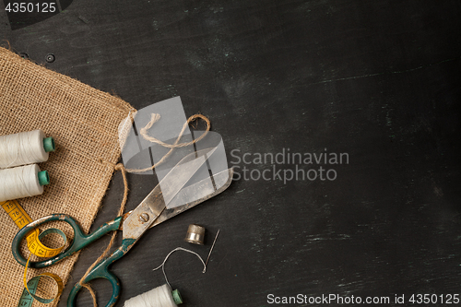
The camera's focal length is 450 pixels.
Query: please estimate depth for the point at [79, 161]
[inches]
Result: 18.4 in.
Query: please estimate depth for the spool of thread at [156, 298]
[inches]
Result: 17.4 in.
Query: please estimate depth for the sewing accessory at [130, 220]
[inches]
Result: 17.8 in.
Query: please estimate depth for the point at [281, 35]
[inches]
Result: 19.2 in.
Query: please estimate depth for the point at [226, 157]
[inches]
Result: 18.8 in.
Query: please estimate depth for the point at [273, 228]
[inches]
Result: 18.7 in.
